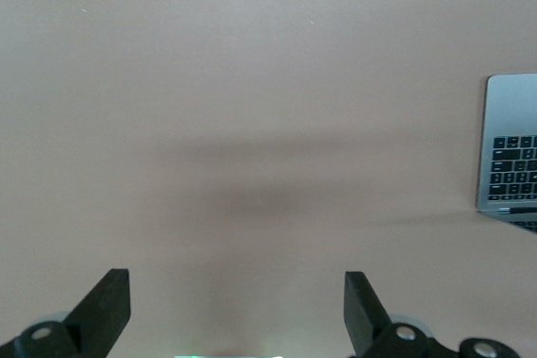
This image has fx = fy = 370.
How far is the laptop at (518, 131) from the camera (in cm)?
56.6
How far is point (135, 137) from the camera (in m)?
0.56
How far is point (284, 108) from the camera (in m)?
0.54
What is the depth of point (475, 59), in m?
0.52
